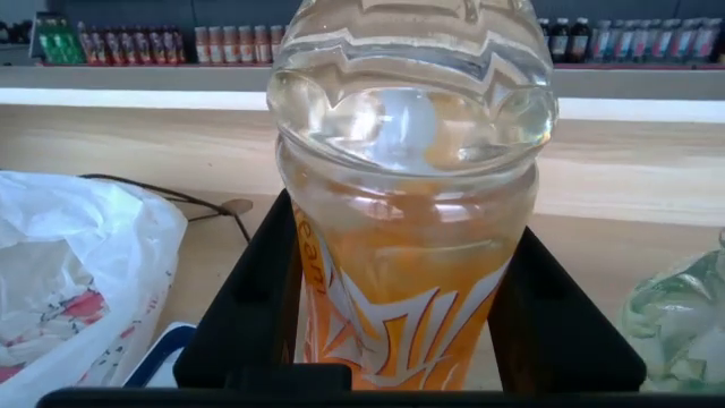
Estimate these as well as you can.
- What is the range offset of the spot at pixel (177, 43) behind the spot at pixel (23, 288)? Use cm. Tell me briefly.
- Something like 141.7cm.
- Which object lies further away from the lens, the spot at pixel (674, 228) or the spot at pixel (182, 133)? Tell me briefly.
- Probably the spot at pixel (182, 133).
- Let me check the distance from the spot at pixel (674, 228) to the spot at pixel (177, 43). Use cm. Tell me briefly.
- approx 203.2cm
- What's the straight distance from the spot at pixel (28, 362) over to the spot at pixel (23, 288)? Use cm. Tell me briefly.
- ~11.1cm
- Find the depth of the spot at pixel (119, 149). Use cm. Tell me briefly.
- 56.7cm, roughly.
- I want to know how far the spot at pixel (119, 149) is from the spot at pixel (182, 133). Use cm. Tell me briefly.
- ~12.0cm
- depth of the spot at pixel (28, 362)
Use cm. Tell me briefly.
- Somewhere near 31.6cm.
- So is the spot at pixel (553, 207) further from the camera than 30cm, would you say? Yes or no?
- Yes
